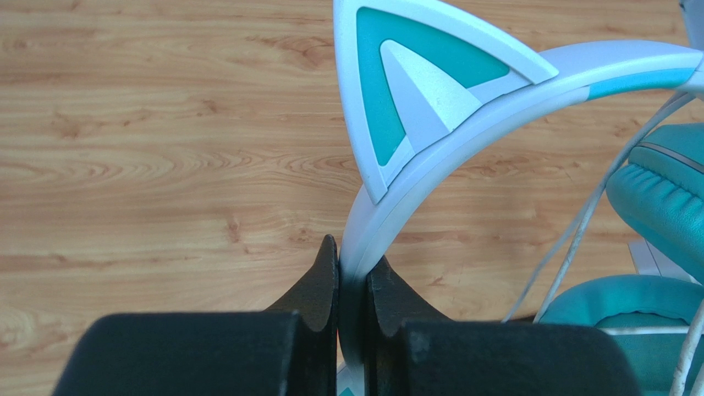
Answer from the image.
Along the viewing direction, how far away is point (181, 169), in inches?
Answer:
18.9 in
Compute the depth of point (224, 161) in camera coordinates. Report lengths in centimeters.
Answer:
49.0 cm
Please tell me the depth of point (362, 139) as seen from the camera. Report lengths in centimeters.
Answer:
8.7 cm
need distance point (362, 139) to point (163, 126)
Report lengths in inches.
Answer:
19.4 in
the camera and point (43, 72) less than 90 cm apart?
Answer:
Yes
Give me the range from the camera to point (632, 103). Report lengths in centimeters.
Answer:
59.0 cm
